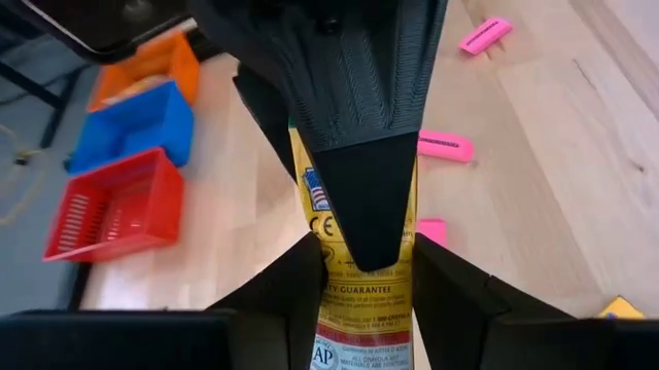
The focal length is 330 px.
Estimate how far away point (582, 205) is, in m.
0.264
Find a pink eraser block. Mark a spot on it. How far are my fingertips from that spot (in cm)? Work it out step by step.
Where the fingertips would meet: pixel (363, 247), depth ≈ 11.0 cm
Pink eraser block: pixel (497, 26), depth ≈ 36.0 cm
Ahead = object depth − fingertip depth = 36.0 − 11.0 = 25.0 cm
Right of the fingertips ≈ 17.0 cm
Down from the fingertips ≈ -19.7 cm
Distance = √(ahead² + right² + down²) = √(25.0² + 17.0² + (-19.7)²) = 36.1 cm
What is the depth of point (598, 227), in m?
0.254
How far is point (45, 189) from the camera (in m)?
2.057
